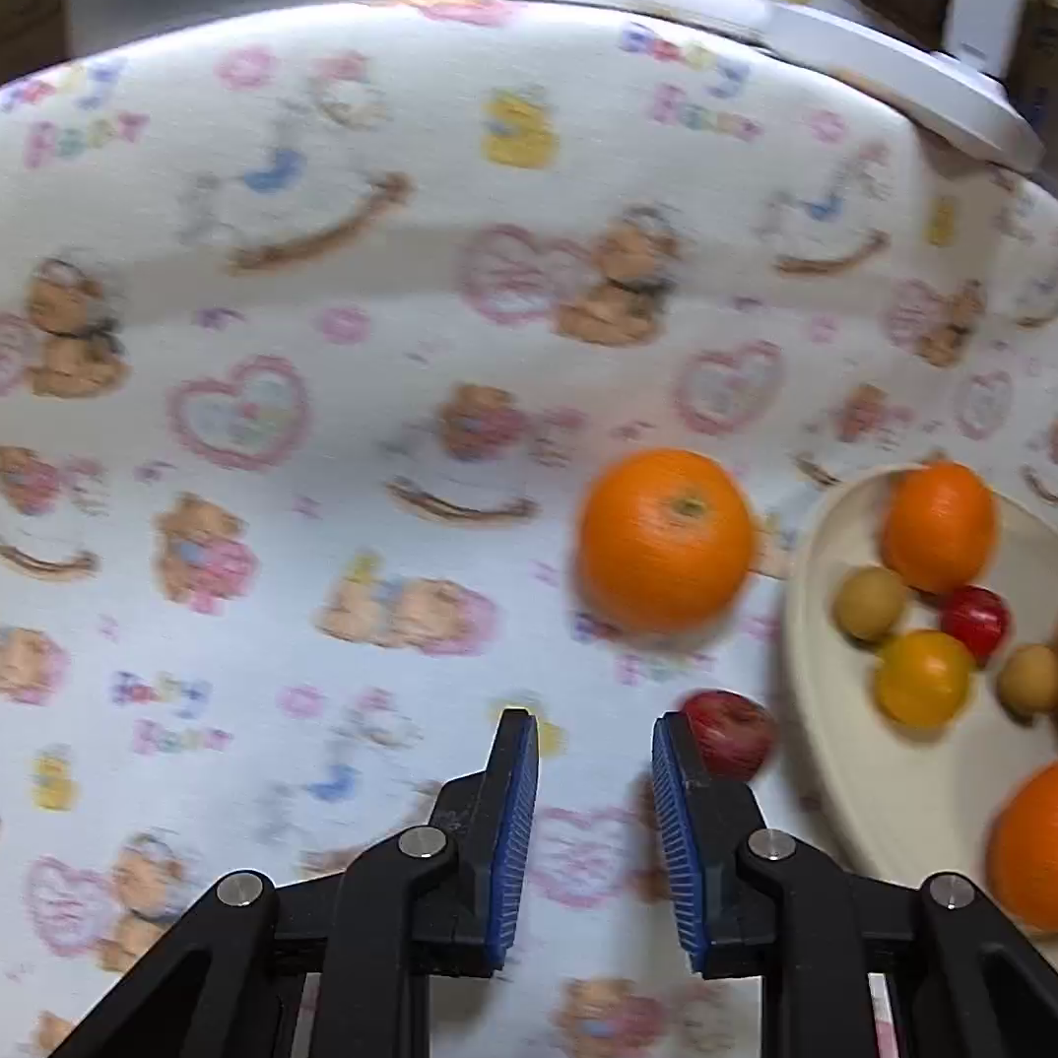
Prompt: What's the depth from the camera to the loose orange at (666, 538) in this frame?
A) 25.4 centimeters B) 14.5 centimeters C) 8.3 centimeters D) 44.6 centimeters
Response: B) 14.5 centimeters

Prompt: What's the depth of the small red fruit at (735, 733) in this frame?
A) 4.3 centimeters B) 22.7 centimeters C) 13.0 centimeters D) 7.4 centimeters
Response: C) 13.0 centimeters

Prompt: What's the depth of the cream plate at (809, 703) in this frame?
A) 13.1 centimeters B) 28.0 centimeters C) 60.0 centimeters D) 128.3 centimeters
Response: A) 13.1 centimeters

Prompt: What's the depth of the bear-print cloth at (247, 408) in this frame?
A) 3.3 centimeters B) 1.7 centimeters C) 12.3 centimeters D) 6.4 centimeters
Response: C) 12.3 centimeters

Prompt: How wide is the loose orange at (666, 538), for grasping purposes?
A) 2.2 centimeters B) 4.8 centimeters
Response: B) 4.8 centimeters

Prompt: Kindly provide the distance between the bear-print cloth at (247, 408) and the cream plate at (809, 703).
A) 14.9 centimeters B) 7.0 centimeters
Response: A) 14.9 centimeters

